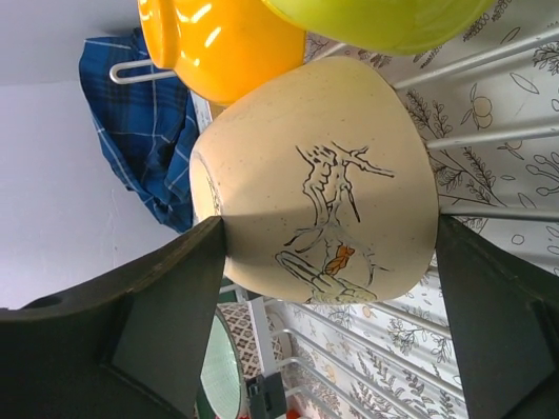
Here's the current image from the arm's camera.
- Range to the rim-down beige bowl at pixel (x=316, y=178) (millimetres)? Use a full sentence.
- The rim-down beige bowl at pixel (x=316, y=178) appears at a camera distance of 129 mm.
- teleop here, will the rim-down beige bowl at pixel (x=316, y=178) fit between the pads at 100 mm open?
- Yes
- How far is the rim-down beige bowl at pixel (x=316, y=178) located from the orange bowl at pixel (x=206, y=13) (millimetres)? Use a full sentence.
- The estimated distance from the orange bowl at pixel (x=206, y=13) to the rim-down beige bowl at pixel (x=316, y=178) is 101 mm.
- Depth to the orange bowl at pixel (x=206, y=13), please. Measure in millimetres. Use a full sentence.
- The camera sees the orange bowl at pixel (x=206, y=13) at a depth of 180 mm.
